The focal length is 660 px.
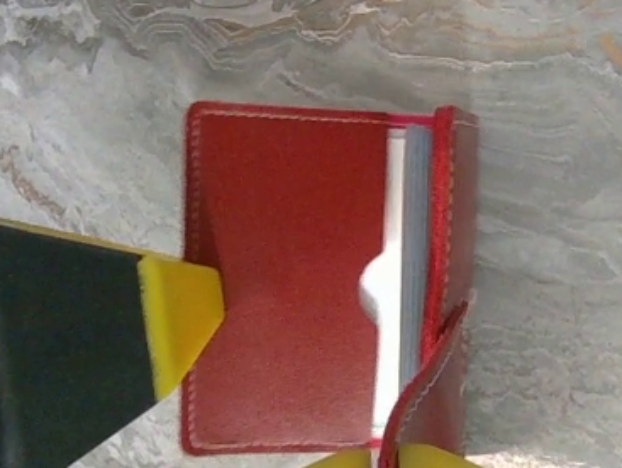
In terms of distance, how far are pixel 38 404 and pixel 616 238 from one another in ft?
0.470

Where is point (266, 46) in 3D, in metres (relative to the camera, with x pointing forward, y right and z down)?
(0.236, -0.015, -0.066)

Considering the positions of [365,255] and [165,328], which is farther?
[365,255]

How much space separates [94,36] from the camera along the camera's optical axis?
0.976 feet

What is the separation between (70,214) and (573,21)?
241 mm

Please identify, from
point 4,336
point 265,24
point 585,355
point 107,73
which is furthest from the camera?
point 107,73

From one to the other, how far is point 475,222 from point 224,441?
95 mm

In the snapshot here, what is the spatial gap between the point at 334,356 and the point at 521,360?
5.3 centimetres

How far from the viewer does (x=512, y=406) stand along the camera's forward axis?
187mm

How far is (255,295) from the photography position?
0.190 meters

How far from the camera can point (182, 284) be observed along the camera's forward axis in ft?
0.546

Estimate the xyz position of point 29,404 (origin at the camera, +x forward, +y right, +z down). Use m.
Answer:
(0.147, -0.060, 0.036)

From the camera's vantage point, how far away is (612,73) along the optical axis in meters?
0.162

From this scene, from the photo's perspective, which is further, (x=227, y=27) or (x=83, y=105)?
(x=83, y=105)

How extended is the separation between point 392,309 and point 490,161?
0.166 feet

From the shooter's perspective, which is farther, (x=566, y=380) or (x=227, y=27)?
(x=227, y=27)

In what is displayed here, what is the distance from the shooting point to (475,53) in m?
0.186

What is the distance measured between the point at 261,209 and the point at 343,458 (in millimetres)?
110

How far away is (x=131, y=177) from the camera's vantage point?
289mm

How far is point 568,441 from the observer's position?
17.7cm

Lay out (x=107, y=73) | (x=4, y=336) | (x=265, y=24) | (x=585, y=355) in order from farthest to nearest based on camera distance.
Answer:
1. (x=107, y=73)
2. (x=265, y=24)
3. (x=585, y=355)
4. (x=4, y=336)

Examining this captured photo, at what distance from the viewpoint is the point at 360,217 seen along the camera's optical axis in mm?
181

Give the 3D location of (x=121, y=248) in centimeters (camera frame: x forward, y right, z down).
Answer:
(16.0, -4.4, 0.3)
